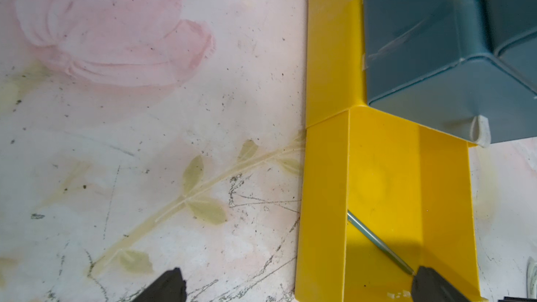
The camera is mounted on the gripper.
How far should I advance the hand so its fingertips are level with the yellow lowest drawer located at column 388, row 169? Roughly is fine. 181 mm
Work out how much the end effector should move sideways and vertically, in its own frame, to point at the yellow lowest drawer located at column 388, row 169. Right 103 mm, down 65 mm
